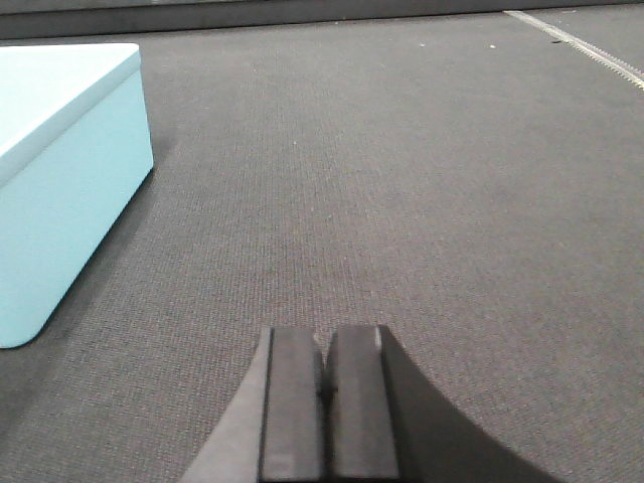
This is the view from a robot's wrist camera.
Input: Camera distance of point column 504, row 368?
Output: approximately 25.5 cm
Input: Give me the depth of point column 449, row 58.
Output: approximately 67.1 cm
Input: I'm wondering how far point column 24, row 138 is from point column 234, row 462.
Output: approximately 24.2 cm
